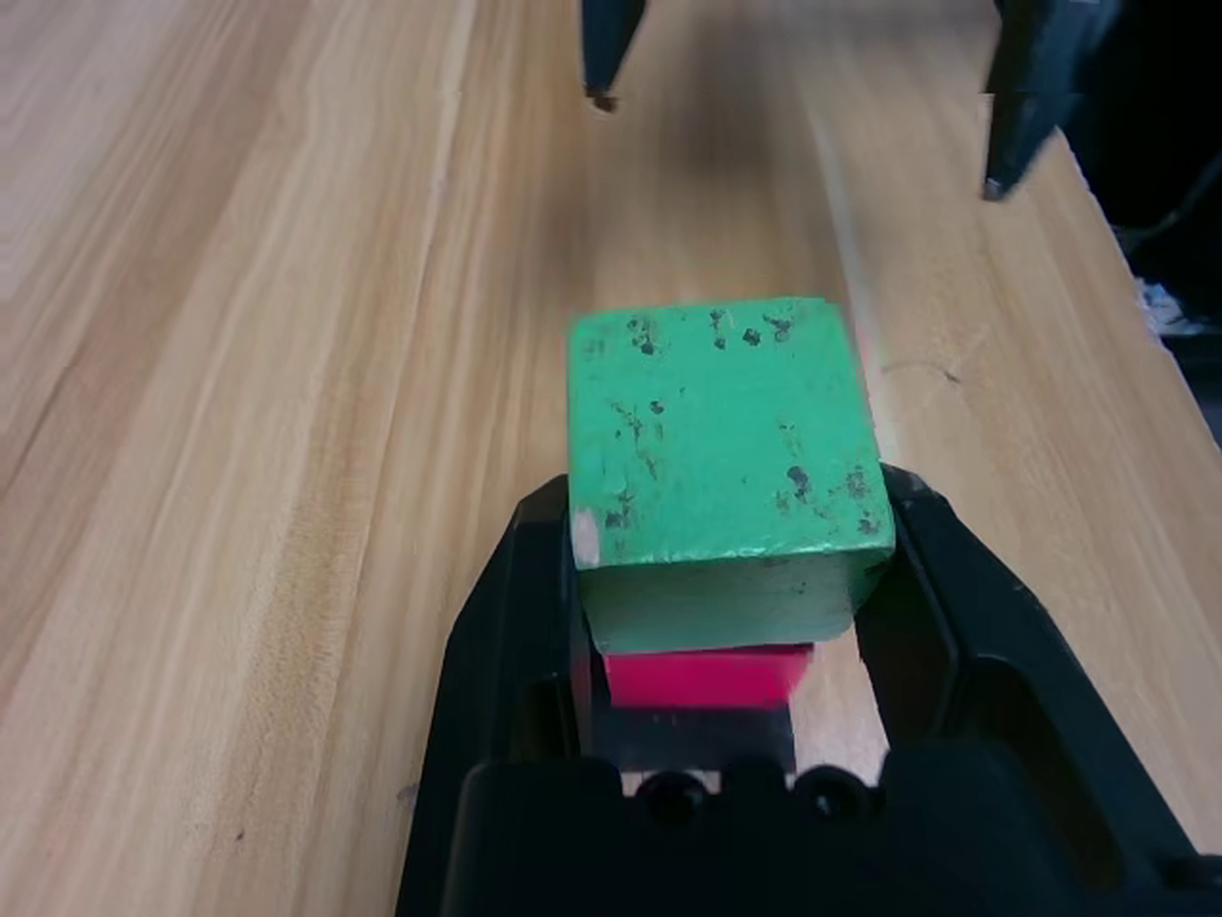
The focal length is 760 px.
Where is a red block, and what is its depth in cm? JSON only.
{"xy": [745, 677], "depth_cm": 15.3}
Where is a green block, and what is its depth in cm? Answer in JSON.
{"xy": [732, 516], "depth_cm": 9.5}
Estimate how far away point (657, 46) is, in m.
0.32
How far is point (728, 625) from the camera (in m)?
0.12
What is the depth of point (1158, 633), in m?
0.18
